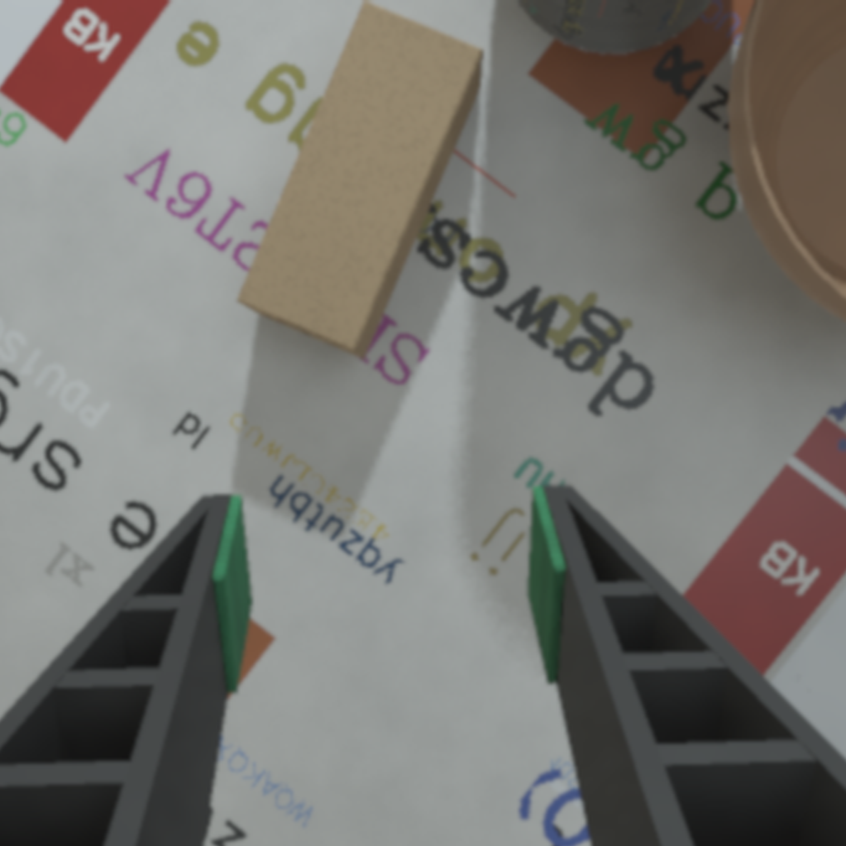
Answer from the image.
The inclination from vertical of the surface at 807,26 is 34 deg.
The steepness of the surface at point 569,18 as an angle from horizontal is 90 deg.
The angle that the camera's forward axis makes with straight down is 2 deg.
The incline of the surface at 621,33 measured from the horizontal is 90 deg.
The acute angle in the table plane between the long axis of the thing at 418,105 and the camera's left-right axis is 67 deg.
